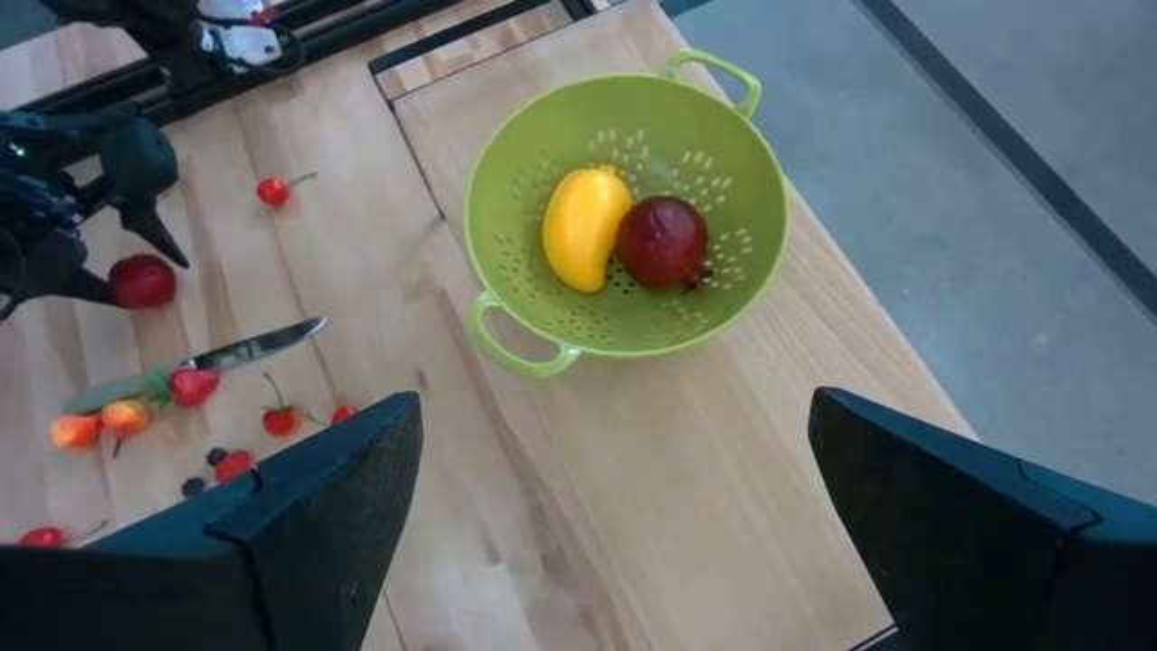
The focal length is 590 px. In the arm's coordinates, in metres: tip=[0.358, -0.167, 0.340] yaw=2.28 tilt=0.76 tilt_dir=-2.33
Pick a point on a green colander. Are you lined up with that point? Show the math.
Green colander: at (525, 167)
Spot straight below the gripper: (636, 514)
Gap right in the image ≈ -0.052 m
Gap up in the image ≈ 0.174 m
Image right, in the arm's axes = (cos(yaw), sin(yaw)) = (cos(2.28), sin(2.28)) = (-0.651, 0.759)
Image up, in the arm's axes = (-sin(yaw), cos(yaw)) = (-0.759, -0.651)
Move = gap right × image right + gap up × image up = -0.052 × (-0.651, 0.759) + 0.174 × (-0.759, -0.651) = (-0.098, -0.153) m
Target = tip + move = (0.358, -0.167) + (-0.098, -0.153) = (0.260, -0.320) m
Distance to move = √((-0.098)² + (-0.153)²) = 0.182 m
Lined up (within 0.02 m)? 0.182 ≥ 0.02, so no
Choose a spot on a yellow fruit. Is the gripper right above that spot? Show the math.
Yellow fruit: at (583, 228)
Spot straight below the gripper: (636, 514)
Gap right in the image ≈ -0.022 m
Gap up in the image ≈ 0.136 m
Image right, in the arm's axes = (cos(yaw), sin(yaw)) = (cos(2.28), sin(2.28)) = (-0.651, 0.759)
Image up, in the arm's axes = (-sin(yaw), cos(yaw)) = (-0.759, -0.651)
Move = gap right × image right + gap up × image up = -0.022 × (-0.651, 0.759) + 0.136 × (-0.759, -0.651) = (-0.089, -0.105) m
Target = tip + move = (0.358, -0.167) + (-0.089, -0.105) = (0.269, -0.272) m
Distance to move = √((-0.089)² + (-0.105)²) = 0.138 m
Lined up (within 0.02 m)? 0.138 ≥ 0.02, so no
